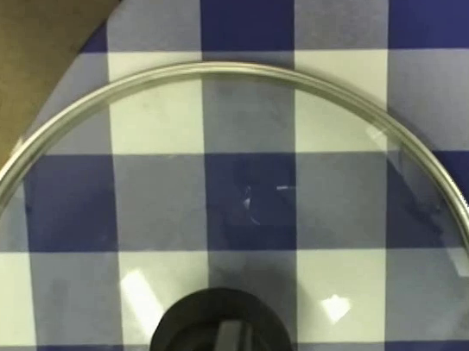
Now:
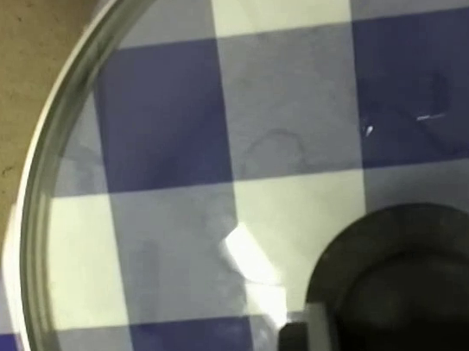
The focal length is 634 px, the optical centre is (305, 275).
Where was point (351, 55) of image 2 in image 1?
[203, 175]
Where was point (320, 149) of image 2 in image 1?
[179, 235]
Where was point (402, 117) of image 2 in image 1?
[234, 219]
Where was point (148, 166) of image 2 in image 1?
[58, 236]
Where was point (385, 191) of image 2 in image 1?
[221, 266]
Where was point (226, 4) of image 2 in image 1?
[121, 134]
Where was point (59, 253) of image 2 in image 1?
out of view
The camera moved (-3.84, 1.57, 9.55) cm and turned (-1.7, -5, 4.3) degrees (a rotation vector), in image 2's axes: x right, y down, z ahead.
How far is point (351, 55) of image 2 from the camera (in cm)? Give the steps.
Same point in image 1: (203, 175)
Lens distortion: small
Corrected for the turn = (203, 175) rotated by (1.7, 5, -4.3) degrees = (251, 163)
Shift in y = 163 − 55 = 108 px
Pixels from centre = 163 − 275 = -112 px
Depth = (focal length × move down − pixels from centre × move ahead) ÷ shift = (634 × 1.57 − (-112) × 9.55) ÷ 108 = (995.38 − (-1069.6)) ÷ 108 = 2064.98 ÷ 108 = 19.1 cm
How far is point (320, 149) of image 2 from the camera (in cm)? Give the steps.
Same point in image 1: (179, 235)
Lens distortion: small
Corrected for the turn = (179, 235) rotated by (1.7, 5, -4.3) degrees = (232, 224)
Shift in x = 232 − 320 = -88 px
Pixels from centre = 232 − 305 = -73 px
Depth = (focal length × move right − pixels from centre × move ahead) ÷ shift = (634 × (-3.84) − (-73) × 9.55) ÷ (-88) = (-2434.56 − (-697.15)) ÷ (-88) = -1737.41 ÷ (-88) = 19.7 cm
